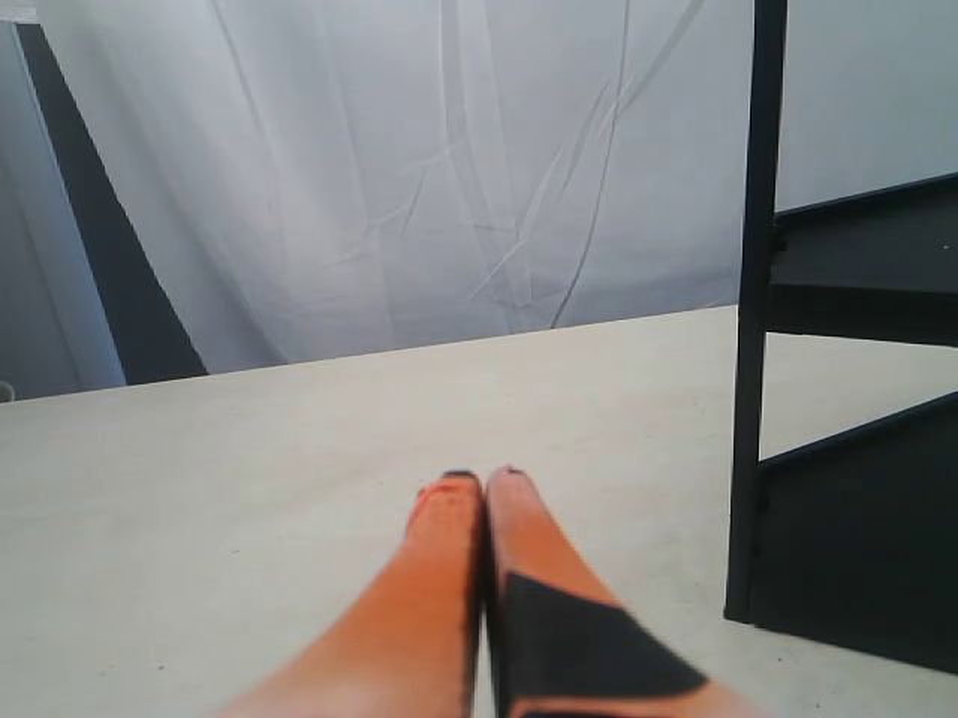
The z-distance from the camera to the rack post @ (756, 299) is 30.3 centimetres.
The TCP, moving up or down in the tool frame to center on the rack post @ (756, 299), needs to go 2.4 centimetres down.
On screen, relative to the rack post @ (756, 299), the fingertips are lower.
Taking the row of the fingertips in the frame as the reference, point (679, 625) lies below it.
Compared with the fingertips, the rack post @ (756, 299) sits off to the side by 11.3 centimetres right.
